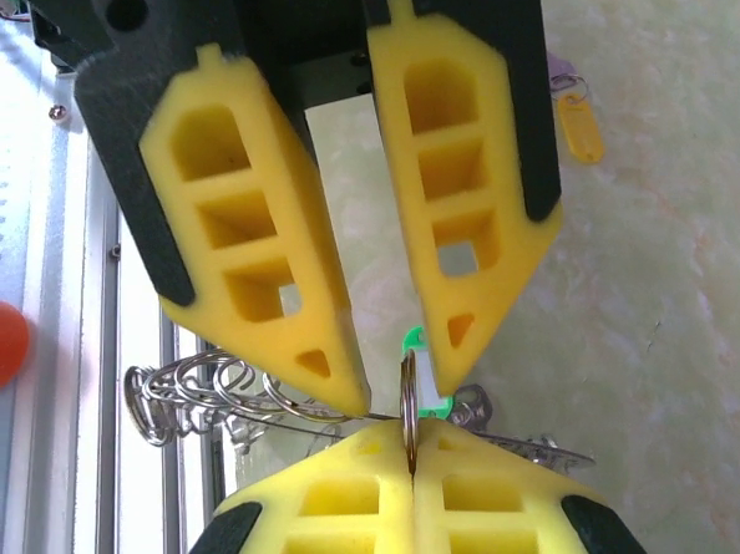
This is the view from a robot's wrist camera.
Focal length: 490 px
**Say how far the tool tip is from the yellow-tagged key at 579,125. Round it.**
The fingertips are 10 in from the yellow-tagged key at 579,125.

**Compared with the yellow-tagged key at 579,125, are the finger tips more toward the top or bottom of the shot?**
The finger tips are closer to the bottom edge than the yellow-tagged key at 579,125.

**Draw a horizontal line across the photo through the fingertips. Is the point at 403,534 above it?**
No.

